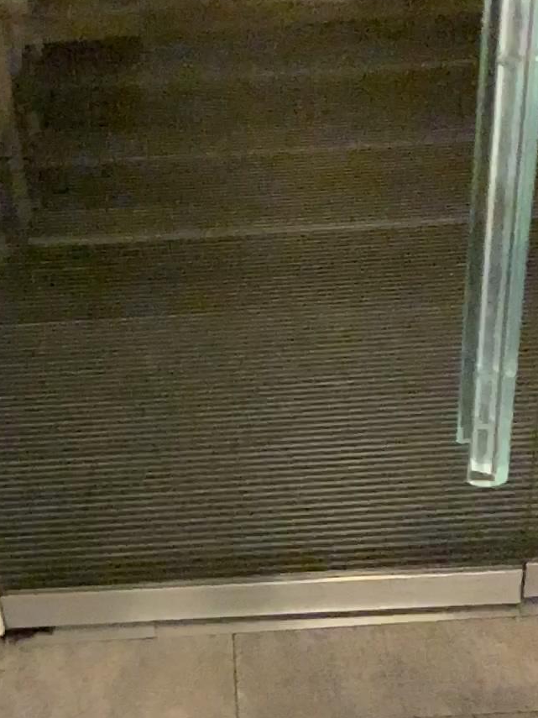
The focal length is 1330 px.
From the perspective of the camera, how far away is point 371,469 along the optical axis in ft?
11.9

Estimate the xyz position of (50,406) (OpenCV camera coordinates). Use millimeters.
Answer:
(-666, 142, 4035)

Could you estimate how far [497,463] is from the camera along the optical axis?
2917 mm

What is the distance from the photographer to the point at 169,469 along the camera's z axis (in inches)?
145

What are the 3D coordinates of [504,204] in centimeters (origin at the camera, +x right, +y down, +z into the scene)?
(46, -30, 269)

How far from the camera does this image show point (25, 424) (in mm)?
3944

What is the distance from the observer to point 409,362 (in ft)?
13.6

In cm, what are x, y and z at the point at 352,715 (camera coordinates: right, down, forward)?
(18, 78, 285)

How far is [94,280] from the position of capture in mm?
4646

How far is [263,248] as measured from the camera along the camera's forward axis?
190 inches

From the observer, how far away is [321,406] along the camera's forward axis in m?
3.93

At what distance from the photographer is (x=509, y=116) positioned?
265cm
